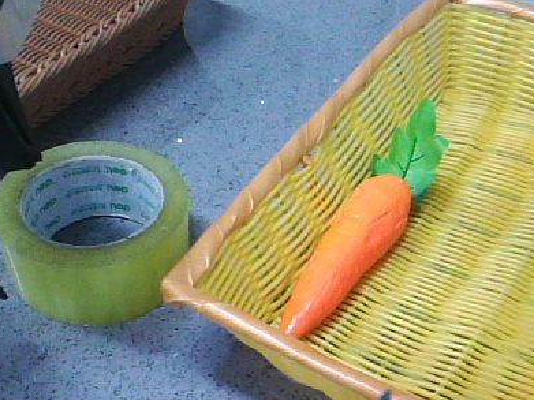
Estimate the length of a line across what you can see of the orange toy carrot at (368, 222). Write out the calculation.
Actual span ≈ 3.8 cm
Opposite edges: (343, 205), (395, 242)
Apparent span = √((395 - 343)² + (242 - 205)²) = 64 px
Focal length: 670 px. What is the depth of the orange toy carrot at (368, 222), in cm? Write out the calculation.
Distance = focal length · actual span / apparent span = 670 · 3.8 / 64 = 39.8 cm
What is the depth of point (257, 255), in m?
0.360
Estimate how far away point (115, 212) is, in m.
0.445
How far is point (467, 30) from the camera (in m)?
0.524
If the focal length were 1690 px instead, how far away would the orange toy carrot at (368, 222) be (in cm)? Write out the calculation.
Distance = focal length · actual span / apparent span = 1690 · 3.8 / 64 = 100.3 cm
